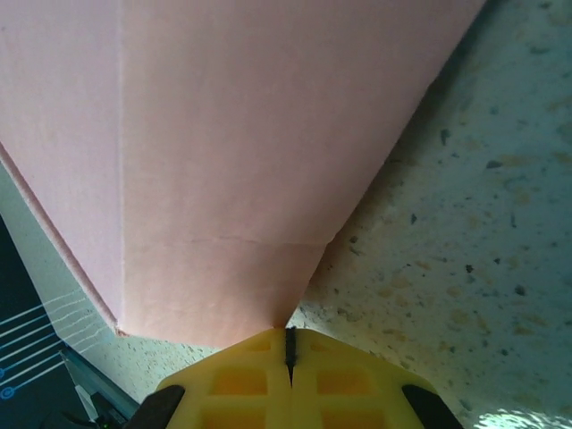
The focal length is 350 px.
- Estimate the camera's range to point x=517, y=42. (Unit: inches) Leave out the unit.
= 1.9
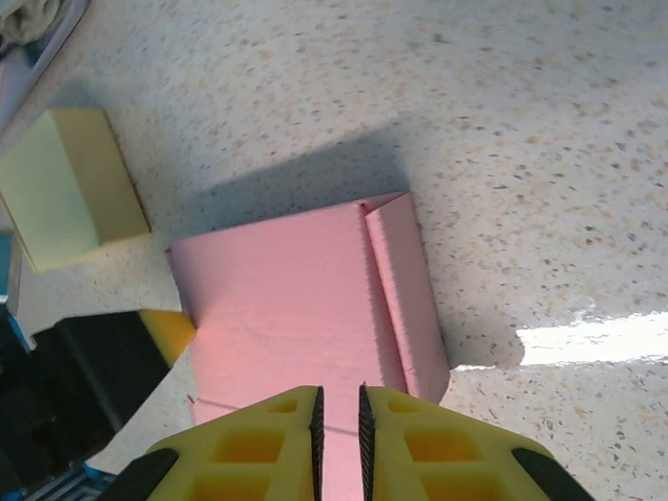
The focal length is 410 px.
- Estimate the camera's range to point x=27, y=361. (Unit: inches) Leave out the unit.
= 7.4
